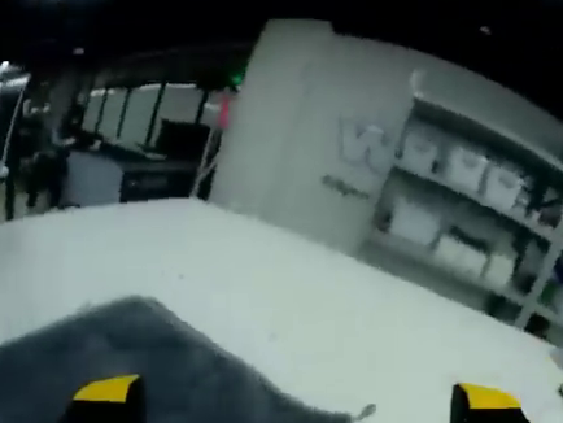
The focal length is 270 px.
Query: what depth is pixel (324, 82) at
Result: 2.50 m
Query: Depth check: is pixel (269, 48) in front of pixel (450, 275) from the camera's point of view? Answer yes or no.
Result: no
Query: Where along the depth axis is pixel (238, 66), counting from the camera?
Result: 3.18 m
